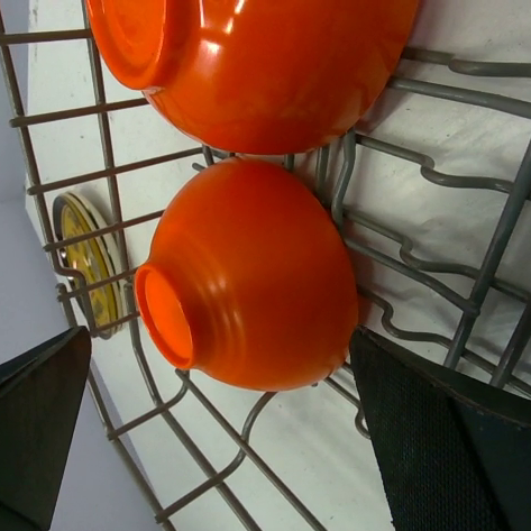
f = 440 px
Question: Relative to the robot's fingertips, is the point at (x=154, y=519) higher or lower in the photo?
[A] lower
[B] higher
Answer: A

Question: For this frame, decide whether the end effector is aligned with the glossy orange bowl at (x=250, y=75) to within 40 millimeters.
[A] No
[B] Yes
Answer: A

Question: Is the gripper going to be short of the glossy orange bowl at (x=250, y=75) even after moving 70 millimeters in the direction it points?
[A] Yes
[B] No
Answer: B

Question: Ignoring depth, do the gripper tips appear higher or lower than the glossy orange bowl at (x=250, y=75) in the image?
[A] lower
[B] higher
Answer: A

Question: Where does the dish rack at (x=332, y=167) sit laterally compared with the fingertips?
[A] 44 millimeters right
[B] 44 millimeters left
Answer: A

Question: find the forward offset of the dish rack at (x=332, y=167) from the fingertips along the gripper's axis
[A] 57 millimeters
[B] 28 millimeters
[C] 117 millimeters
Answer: A

